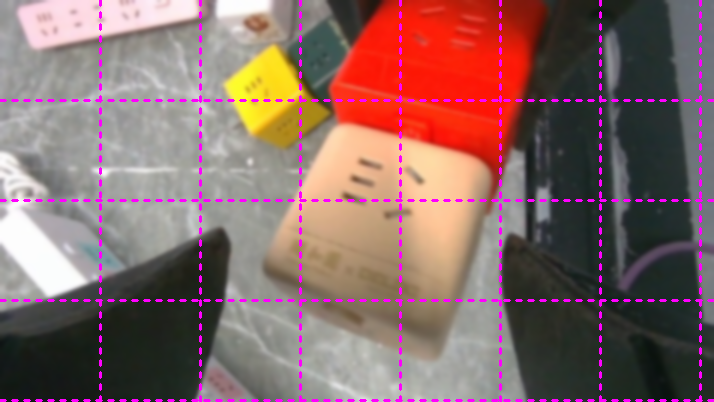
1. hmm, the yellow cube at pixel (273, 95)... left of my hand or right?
left
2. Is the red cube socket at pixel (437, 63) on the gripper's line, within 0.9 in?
no
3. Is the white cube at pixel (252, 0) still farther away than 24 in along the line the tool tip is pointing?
no
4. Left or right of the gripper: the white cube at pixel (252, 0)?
left
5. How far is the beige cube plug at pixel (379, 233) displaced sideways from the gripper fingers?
right: 0.2 in
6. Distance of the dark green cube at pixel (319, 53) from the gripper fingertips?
about 10.8 in
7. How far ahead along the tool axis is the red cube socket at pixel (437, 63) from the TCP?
about 1.7 in
